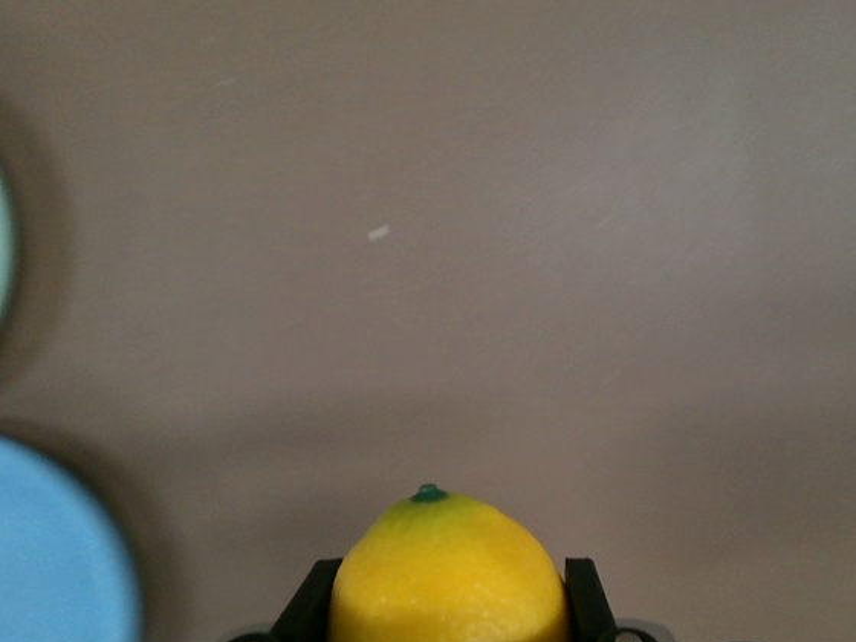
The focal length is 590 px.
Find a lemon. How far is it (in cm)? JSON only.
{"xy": [450, 641], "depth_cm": 12.0}
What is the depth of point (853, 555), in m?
0.334
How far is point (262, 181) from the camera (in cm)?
30.6
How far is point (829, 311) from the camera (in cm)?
31.9
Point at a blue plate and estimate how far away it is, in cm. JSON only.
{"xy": [69, 607], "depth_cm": 31.7}
